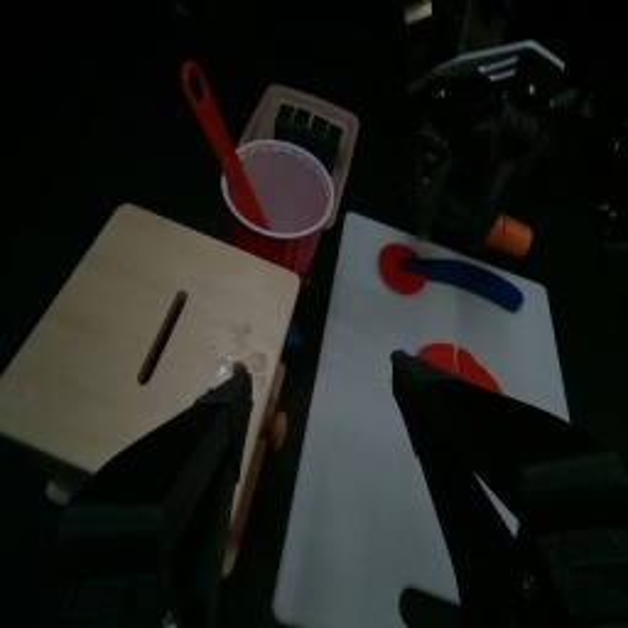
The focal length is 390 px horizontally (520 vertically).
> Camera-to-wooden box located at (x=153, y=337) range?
0.243 meters.
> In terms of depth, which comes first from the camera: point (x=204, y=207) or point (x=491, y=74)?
Point (x=491, y=74).
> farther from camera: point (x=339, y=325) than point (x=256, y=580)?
Yes.
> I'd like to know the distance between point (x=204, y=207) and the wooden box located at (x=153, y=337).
0.238 meters.
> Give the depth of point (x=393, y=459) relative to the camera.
0.342 meters.
